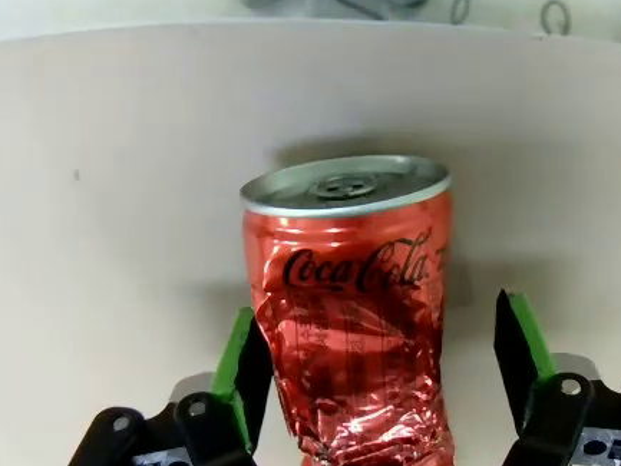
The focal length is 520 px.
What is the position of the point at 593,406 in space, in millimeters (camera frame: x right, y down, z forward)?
(58, 38, 95)

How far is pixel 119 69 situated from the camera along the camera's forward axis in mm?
148

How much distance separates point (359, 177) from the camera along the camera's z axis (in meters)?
0.120

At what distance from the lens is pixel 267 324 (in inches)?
4.60

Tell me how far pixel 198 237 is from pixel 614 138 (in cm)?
13.1

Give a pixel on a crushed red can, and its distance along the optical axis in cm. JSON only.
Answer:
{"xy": [359, 323], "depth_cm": 11.0}

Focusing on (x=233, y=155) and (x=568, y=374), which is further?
(x=233, y=155)

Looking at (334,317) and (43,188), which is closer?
(334,317)

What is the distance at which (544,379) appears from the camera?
3.99 inches

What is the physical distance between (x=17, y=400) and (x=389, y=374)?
0.174 meters

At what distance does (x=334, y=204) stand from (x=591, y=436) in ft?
0.236

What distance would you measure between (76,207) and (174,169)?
0.039 m

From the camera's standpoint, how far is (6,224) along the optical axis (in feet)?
0.559

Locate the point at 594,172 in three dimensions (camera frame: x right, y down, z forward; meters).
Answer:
(0.084, -0.017, 0.140)

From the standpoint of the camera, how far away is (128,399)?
18.7 centimetres

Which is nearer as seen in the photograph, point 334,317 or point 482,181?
point 334,317

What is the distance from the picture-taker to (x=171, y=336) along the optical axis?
17.5cm

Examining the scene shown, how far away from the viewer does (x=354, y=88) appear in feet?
0.465
